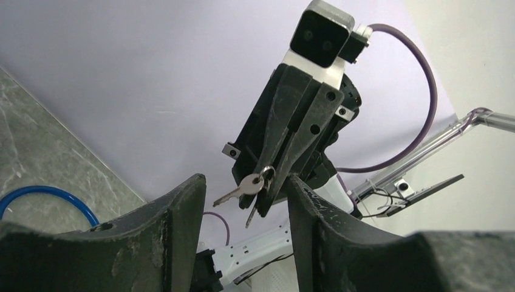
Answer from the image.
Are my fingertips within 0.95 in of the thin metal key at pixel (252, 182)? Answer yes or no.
yes

